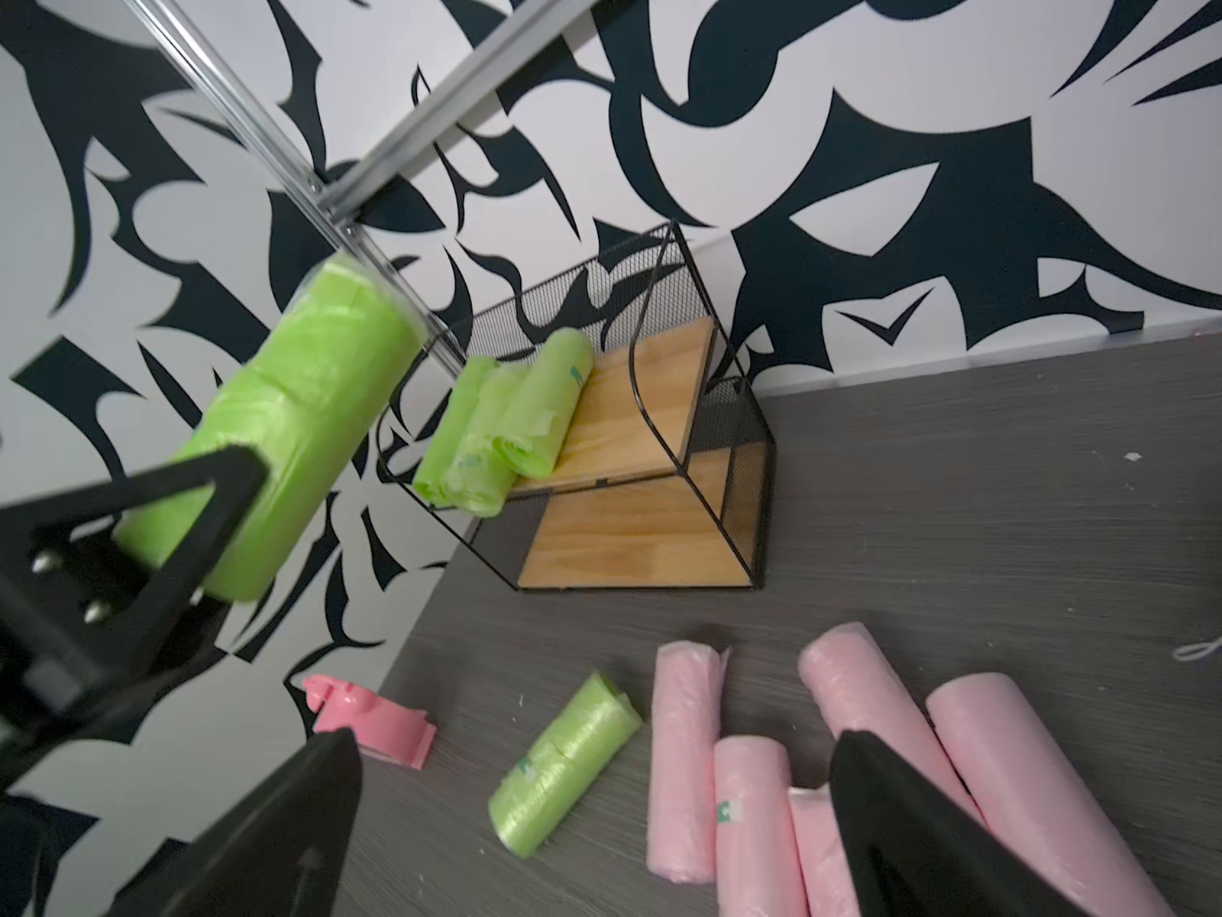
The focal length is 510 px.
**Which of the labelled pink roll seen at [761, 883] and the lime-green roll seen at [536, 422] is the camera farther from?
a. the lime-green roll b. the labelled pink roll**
a. the lime-green roll

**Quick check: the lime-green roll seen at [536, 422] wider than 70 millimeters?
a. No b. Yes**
a. No

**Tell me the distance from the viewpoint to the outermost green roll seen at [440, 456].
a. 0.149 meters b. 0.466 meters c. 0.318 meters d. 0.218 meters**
b. 0.466 meters

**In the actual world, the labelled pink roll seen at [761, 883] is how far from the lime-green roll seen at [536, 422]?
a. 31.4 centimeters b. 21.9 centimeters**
a. 31.4 centimeters

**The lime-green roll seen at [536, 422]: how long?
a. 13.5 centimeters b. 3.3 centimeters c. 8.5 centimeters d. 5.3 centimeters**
a. 13.5 centimeters

